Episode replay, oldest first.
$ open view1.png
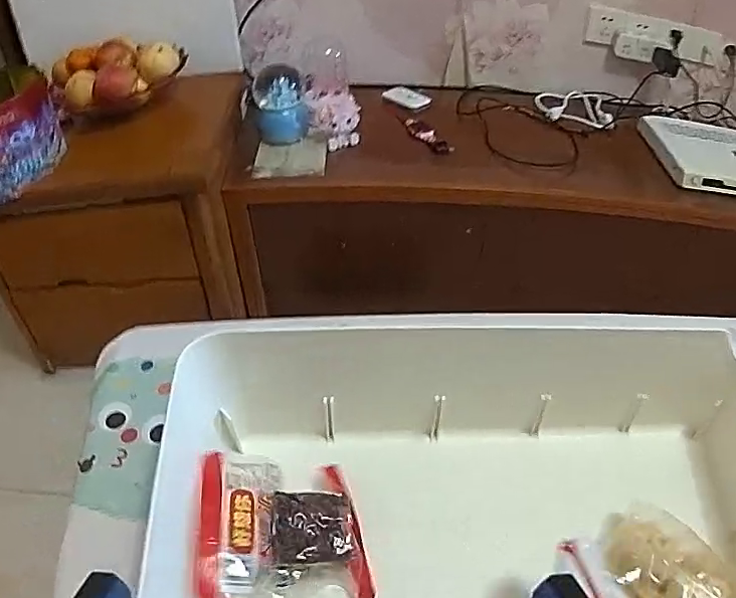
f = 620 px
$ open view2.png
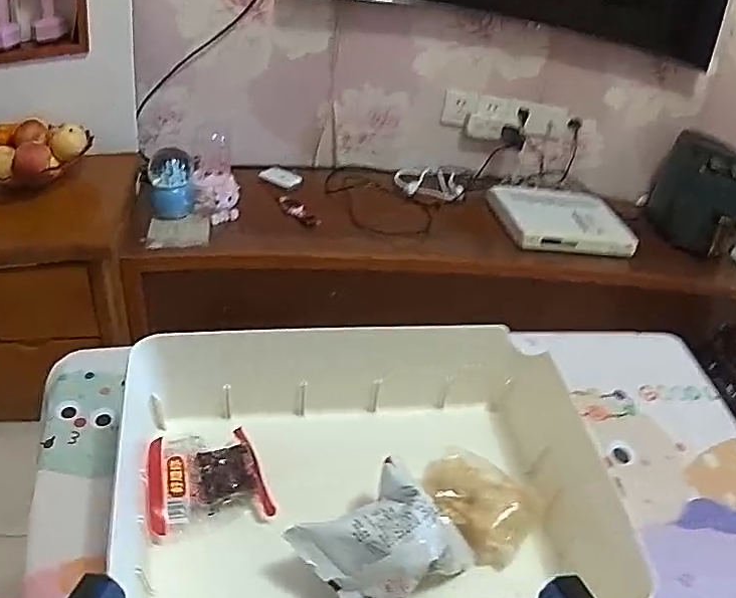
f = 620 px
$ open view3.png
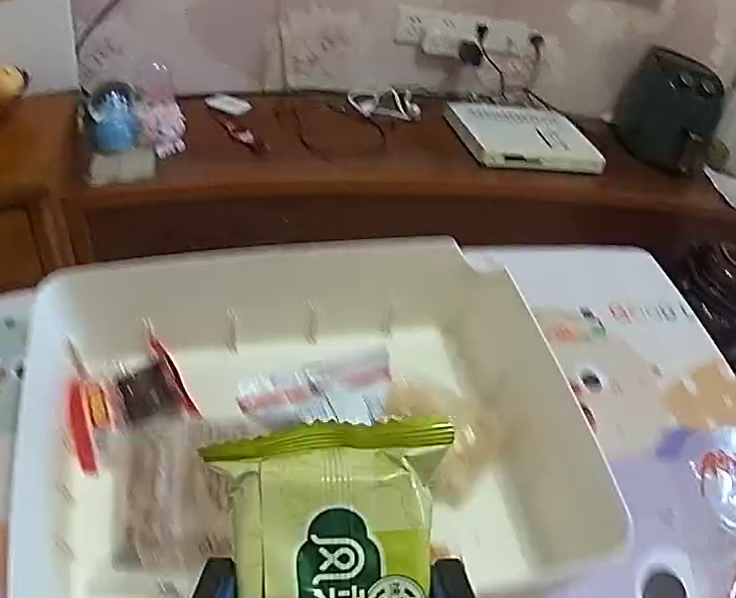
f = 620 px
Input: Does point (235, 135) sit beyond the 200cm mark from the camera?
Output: No.
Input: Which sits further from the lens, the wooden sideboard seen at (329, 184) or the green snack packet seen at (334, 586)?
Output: The wooden sideboard.
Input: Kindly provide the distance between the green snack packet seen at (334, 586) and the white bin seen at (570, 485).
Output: 28.0cm.
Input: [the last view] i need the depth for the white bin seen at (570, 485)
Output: 34.7cm.
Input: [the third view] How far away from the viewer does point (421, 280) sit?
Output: 45.7cm.
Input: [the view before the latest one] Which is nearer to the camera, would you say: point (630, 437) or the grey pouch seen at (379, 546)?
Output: The grey pouch seen at (379, 546).
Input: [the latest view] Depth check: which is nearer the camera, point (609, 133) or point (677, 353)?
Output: Point (677, 353).
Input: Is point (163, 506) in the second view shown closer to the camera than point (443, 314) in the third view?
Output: Yes.
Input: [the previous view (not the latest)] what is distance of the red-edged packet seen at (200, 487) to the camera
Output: 40.6cm.
